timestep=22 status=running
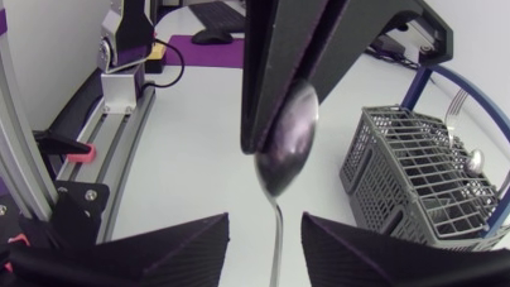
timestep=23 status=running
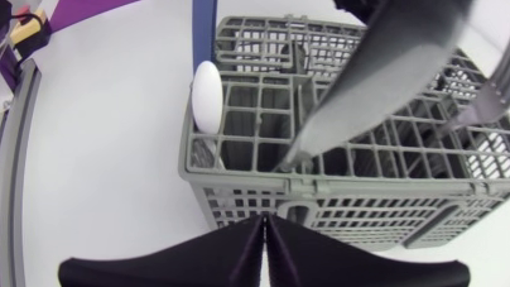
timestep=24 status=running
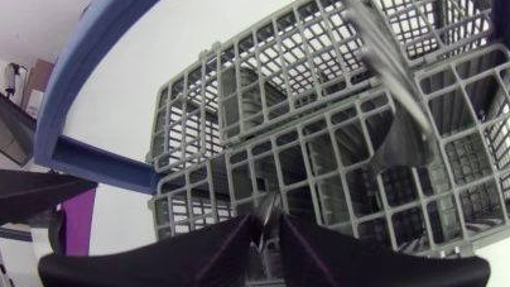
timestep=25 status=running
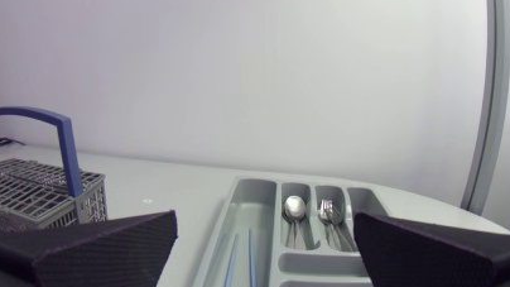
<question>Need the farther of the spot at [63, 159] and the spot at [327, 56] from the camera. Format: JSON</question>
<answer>{"answer": "spot at [327, 56]"}</answer>
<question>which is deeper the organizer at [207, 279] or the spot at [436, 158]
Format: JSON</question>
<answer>{"answer": "spot at [436, 158]"}</answer>
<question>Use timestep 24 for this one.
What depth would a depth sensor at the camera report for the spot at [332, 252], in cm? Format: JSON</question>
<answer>{"answer_cm": 6.0}</answer>
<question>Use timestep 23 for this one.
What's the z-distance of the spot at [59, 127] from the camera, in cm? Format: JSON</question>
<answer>{"answer_cm": 30.7}</answer>
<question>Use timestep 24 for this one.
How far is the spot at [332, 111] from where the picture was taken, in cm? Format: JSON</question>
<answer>{"answer_cm": 12.2}</answer>
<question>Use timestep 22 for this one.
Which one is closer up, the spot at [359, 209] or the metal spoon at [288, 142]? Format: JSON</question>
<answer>{"answer": "metal spoon at [288, 142]"}</answer>
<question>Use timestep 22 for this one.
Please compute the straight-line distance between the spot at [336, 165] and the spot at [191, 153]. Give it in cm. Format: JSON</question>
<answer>{"answer_cm": 23.1}</answer>
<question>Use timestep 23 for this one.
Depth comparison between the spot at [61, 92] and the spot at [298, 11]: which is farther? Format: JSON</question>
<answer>{"answer": "spot at [298, 11]"}</answer>
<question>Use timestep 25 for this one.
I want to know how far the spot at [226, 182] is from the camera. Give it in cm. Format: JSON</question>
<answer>{"answer_cm": 69.9}</answer>
